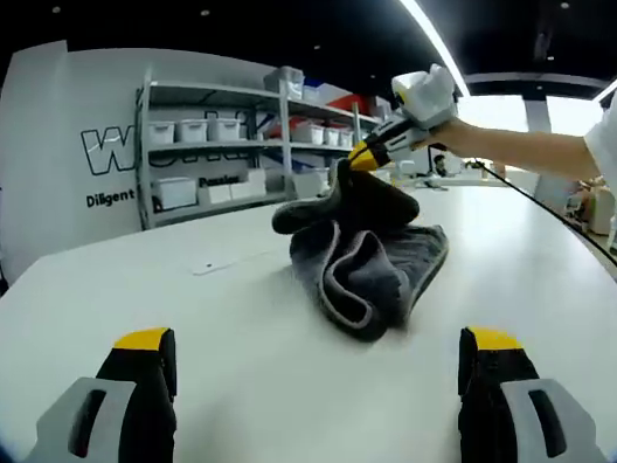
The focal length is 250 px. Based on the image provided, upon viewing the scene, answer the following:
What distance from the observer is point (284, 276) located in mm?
325

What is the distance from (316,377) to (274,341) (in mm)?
54

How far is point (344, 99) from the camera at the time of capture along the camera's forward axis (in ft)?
14.409

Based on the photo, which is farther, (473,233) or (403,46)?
(403,46)

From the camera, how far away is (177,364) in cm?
15.3

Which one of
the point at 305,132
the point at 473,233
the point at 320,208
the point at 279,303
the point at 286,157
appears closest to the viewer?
the point at 279,303

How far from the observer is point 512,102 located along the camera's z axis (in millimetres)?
3750

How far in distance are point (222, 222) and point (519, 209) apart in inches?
39.81

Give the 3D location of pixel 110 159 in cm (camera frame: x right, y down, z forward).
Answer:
(-191.7, -67.1, 175.1)

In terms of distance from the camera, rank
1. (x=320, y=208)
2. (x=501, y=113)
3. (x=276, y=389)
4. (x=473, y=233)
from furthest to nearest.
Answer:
1. (x=501, y=113)
2. (x=473, y=233)
3. (x=320, y=208)
4. (x=276, y=389)

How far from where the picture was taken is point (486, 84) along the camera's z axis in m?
3.756

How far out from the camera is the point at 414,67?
3.456 meters

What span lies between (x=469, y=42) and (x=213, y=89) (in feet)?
12.859

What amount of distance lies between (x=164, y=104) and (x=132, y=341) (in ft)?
9.248

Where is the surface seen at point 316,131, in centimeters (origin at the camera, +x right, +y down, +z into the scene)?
(9.4, -129.5, 304.5)

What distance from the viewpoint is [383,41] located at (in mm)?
2648

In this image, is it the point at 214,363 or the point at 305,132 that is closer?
the point at 214,363

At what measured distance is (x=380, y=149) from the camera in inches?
12.80

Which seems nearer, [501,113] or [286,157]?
[286,157]

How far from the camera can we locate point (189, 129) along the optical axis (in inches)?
75.62

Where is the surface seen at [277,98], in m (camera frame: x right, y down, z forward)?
(-0.362, -1.505, 2.530)

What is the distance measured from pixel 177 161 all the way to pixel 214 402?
8.879ft

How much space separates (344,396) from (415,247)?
24.4 cm
